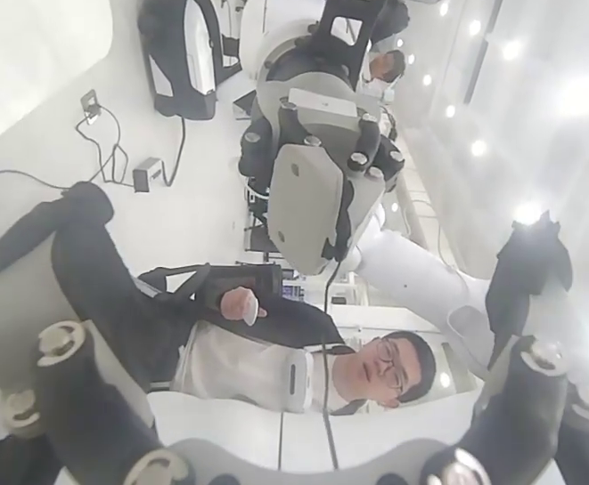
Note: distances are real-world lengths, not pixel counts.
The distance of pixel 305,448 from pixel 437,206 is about 237 inches.
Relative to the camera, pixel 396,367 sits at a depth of 45 inches.
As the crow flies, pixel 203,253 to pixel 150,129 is 53 inches.
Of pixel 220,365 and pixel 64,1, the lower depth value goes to pixel 64,1.
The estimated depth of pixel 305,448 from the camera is 15 inches.
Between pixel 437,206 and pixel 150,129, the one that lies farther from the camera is pixel 437,206.
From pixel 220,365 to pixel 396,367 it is 19 inches.
